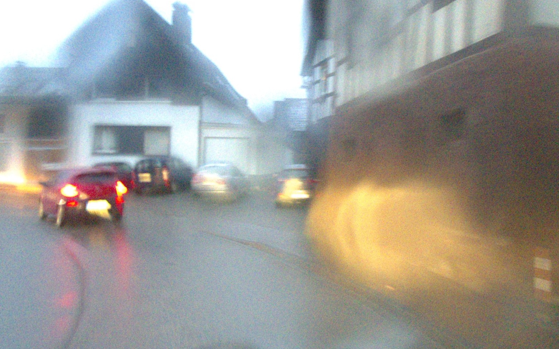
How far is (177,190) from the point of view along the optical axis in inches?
968

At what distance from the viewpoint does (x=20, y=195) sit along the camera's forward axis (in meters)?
31.1

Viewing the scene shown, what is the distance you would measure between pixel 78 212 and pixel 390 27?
8.59m

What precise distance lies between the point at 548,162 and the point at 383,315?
2.41 metres

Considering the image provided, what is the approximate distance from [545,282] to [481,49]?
2.84 metres

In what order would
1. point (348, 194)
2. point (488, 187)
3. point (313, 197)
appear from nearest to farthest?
point (488, 187)
point (348, 194)
point (313, 197)

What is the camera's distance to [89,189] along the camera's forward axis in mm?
14417

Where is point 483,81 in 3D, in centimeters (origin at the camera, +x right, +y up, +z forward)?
(248, 108, 714)

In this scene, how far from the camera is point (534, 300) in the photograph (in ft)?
20.9

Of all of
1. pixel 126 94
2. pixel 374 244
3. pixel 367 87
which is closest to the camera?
pixel 374 244

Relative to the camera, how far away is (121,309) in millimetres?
6748

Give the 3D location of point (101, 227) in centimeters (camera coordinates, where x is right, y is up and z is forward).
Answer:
(-443, -125, 1440)

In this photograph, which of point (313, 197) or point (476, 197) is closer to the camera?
point (476, 197)

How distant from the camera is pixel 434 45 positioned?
8.43 meters

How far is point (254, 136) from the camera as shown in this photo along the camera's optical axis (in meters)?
28.5

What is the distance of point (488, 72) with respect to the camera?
7035mm

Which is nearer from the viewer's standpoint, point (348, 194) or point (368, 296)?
point (368, 296)

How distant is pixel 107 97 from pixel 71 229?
16686 mm

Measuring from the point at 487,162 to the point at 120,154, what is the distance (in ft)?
80.6

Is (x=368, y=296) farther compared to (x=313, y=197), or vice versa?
(x=313, y=197)

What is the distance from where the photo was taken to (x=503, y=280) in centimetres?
657

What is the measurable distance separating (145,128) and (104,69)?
11.9ft

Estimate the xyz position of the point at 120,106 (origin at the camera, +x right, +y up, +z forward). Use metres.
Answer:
(-8.05, 3.29, 29.37)
